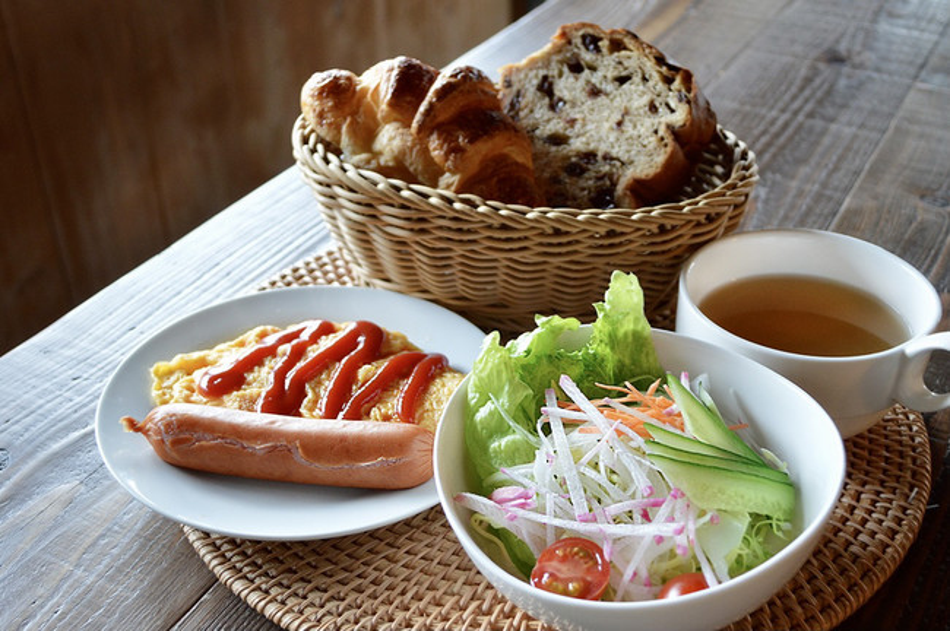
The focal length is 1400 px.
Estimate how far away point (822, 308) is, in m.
0.649
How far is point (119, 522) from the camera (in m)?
0.603
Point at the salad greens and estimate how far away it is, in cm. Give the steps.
Position in the image: (611, 459)
Edge pixels: (474, 368), (772, 552)
Span in the image = √((772 − 474)² + (552 − 368)²) = 350 px
Real span ≈ 14.0 cm
Distance = focal length × real span / span in the image = 1400 × 14.0 / 350 = 56.0 cm
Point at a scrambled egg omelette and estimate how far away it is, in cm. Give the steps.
Position in the image: (316, 387)
Edge pixels: (152, 370), (459, 381)
Span in the image = √((459 − 152)² + (381 − 370)²) = 307 px
Real span ≈ 14.2 cm
Distance = focal length × real span / span in the image = 1400 × 14.2 / 307 = 64.8 cm
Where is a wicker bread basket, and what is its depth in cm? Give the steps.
Position in the image: (521, 240)
Edge pixels: (332, 231), (731, 231)
Span in the image = 731 − 332 = 399 px
Real span ≈ 19.1 cm
Distance = focal length × real span / span in the image = 1400 × 19.1 / 399 = 67.0 cm
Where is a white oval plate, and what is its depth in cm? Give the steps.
Position in the image: (250, 494)
Edge pixels: (119, 482), (481, 333)
Span in the image = √((481 − 119)² + (482 − 333)²) = 391 px
Real span ≈ 16.9 cm
Distance = focal length × real span / span in the image = 1400 × 16.9 / 391 = 60.5 cm
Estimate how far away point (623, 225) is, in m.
0.642
